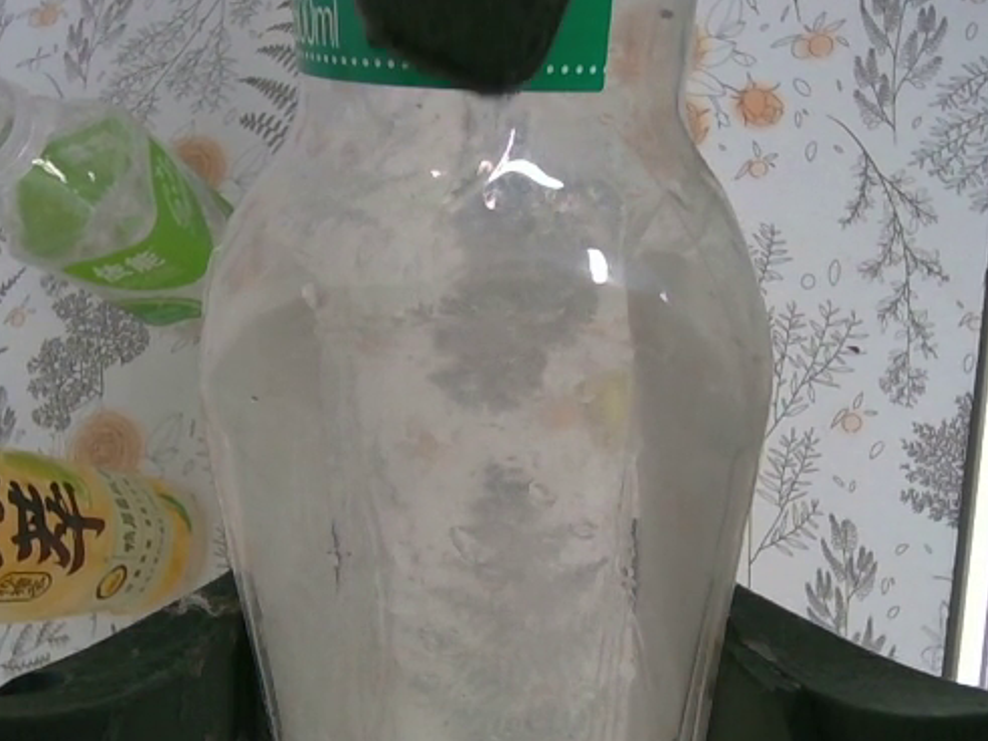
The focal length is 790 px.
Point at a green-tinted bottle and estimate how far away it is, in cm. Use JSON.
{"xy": [101, 204], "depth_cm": 27.1}
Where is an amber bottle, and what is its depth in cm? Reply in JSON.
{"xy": [11, 546], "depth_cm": 24.6}
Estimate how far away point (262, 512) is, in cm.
8.1
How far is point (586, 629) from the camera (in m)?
0.079
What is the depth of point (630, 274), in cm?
7.0
